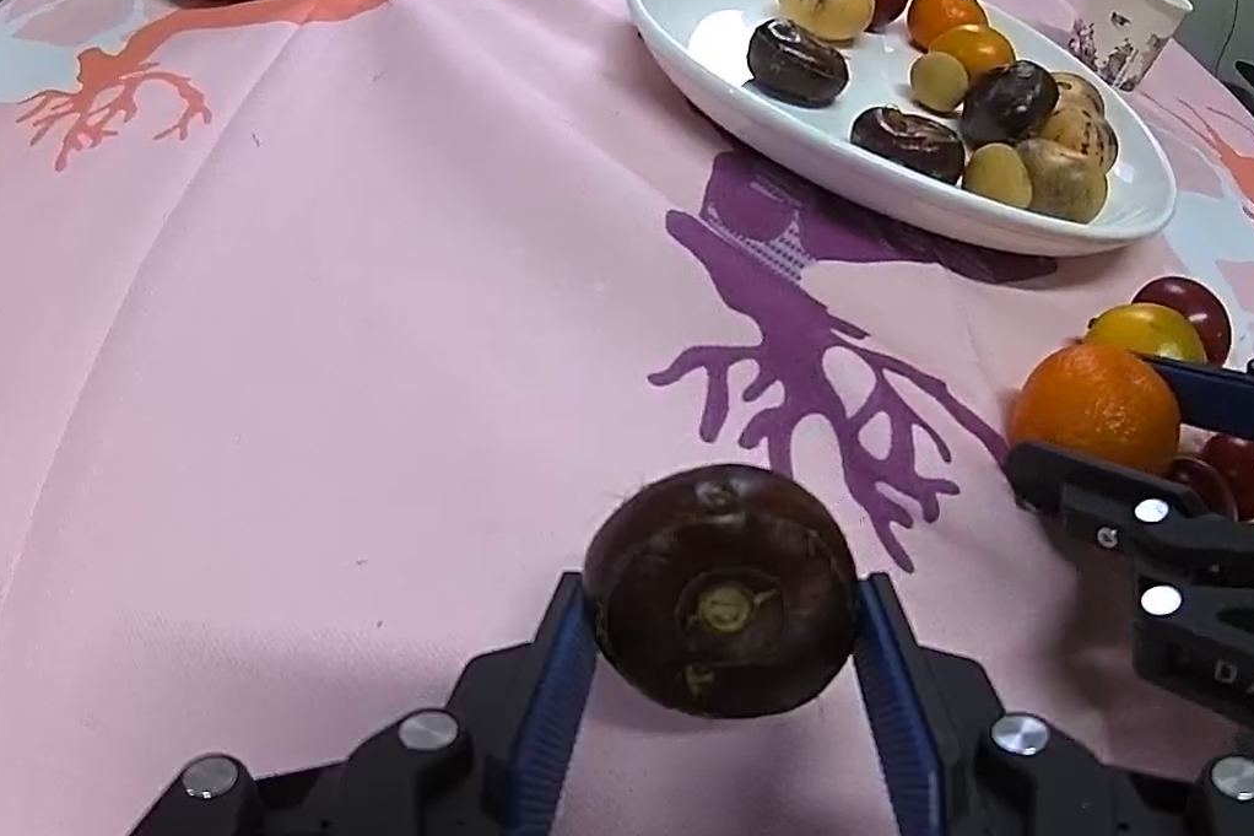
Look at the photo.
Prompt: teleop here, will the dark purple fruit seen at (718, 580) fit between the pads at 1.7 cm open? Return a boolean.
Response: false

Prompt: Is the dark purple fruit seen at (718, 580) nearer the camera than the paper cup, or is it the reverse?
Response: The dark purple fruit is in front.

